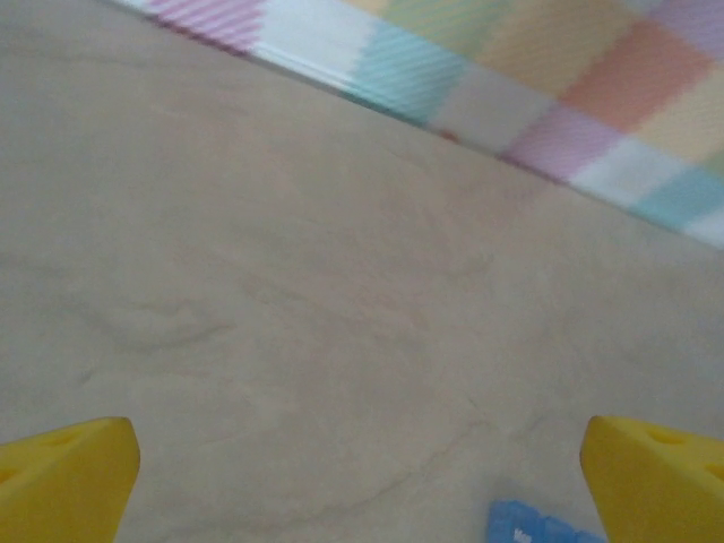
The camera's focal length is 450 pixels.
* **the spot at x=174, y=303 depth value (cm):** 28.2
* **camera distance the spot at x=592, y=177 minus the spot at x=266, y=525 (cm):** 22.1
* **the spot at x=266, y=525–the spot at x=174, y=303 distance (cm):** 14.4
